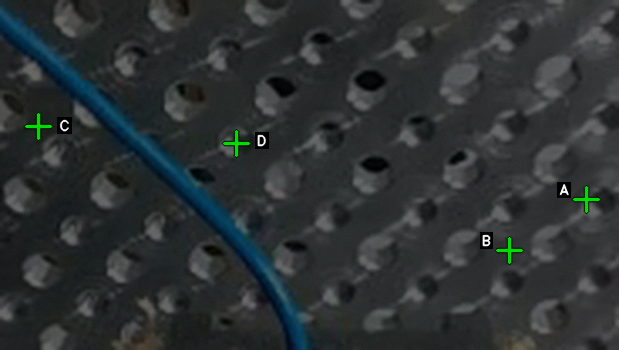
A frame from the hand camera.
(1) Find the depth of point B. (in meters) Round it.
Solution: That's 0.23 metres.
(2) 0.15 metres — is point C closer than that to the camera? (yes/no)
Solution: no
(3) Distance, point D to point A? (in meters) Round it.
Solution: About 0.08 metres apart.
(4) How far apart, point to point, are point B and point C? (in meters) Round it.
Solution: ~0.11 metres
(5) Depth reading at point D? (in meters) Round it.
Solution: Maybe 0.23 metres.
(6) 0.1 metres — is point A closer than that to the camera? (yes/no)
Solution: no
